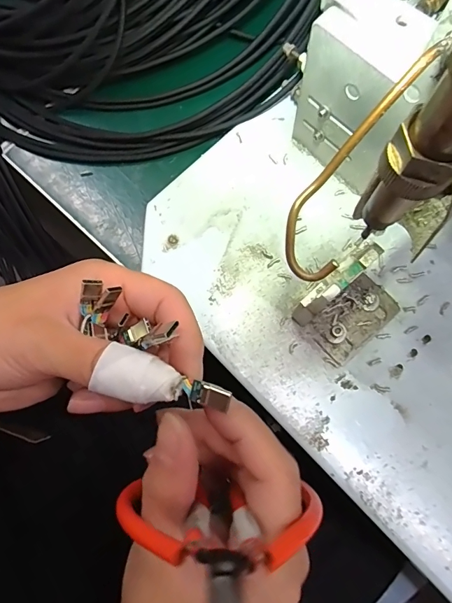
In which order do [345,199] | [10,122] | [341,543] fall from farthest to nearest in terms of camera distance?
[341,543] → [10,122] → [345,199]

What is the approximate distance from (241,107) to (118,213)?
4.34 inches

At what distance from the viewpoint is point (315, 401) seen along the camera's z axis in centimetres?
22.4

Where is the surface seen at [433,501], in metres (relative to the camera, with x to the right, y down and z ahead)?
(0.109, 0.105, 0.209)

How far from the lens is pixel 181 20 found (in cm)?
26.7

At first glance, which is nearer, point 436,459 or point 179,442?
point 179,442

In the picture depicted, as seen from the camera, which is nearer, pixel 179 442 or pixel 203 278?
pixel 179 442

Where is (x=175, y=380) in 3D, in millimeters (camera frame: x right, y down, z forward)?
(-18, 28, 144)

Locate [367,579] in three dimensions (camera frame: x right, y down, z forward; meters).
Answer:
(0.149, 0.293, 0.420)

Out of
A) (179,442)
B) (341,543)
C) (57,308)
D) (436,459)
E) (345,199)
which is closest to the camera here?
(179,442)

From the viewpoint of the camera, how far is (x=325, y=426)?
221 millimetres

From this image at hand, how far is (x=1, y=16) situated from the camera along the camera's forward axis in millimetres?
254

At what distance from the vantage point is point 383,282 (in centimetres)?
23.7

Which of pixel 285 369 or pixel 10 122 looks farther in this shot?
pixel 10 122

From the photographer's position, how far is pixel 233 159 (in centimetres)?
26.1

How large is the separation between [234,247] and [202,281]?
0.096 ft

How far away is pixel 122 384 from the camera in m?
0.147

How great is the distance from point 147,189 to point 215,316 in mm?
104

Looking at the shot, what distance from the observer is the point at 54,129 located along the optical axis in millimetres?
285

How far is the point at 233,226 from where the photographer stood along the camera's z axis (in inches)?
9.83

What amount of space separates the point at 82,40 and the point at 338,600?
0.540m

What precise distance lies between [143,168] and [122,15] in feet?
0.302

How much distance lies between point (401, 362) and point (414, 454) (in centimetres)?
4.9
